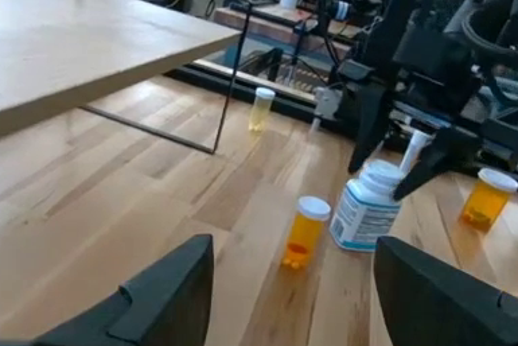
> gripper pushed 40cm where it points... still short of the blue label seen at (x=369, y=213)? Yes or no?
no
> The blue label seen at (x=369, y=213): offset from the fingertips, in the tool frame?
right 8.5cm, down 10.5cm and forward 26.2cm
